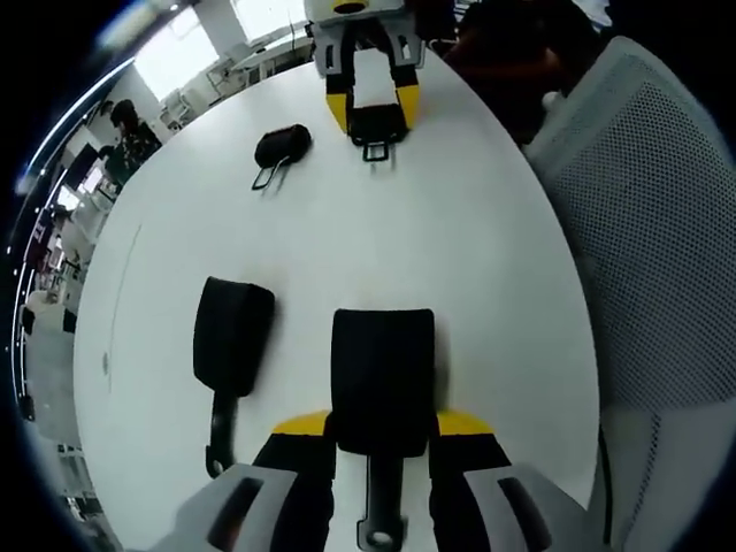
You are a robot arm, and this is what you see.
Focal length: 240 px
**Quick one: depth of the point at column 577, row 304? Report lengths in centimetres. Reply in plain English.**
The camera is separated from the point at column 577, row 304 by 12.3 centimetres.

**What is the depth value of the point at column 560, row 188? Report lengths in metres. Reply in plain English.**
Seen from the camera, the point at column 560, row 188 lies at a depth of 0.160 metres.

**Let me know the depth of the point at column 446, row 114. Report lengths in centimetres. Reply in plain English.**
Looking through the camera, the point at column 446, row 114 is about 19.8 centimetres away.

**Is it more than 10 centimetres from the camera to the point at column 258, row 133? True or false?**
true

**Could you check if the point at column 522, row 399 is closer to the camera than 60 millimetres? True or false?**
false

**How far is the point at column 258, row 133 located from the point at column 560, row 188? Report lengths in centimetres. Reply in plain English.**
The estimated distance from the point at column 560, row 188 to the point at column 258, row 133 is 35.6 centimetres.

